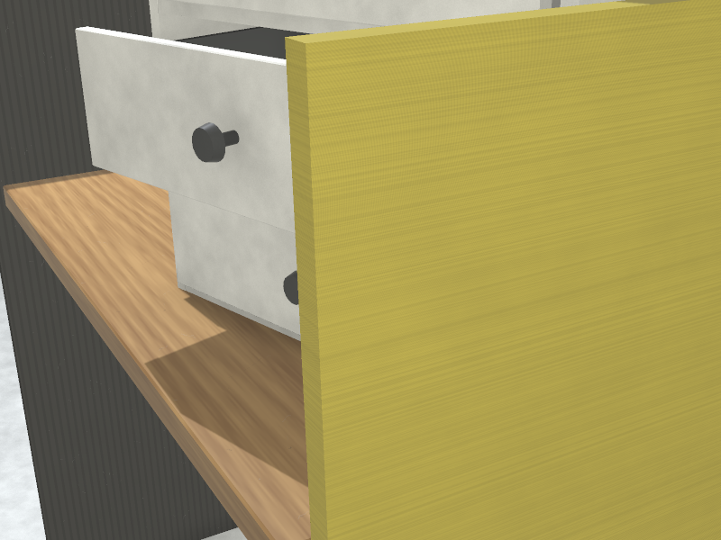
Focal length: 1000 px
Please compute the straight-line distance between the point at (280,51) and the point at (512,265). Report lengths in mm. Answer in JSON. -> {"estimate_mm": 529}
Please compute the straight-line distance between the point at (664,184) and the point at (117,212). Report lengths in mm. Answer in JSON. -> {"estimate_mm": 805}
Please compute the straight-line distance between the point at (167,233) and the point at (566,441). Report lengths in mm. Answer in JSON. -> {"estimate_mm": 671}
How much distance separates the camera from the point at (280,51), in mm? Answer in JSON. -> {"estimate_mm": 960}
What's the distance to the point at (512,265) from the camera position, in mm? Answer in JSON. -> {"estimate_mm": 497}
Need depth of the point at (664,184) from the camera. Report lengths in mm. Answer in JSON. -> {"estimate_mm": 531}
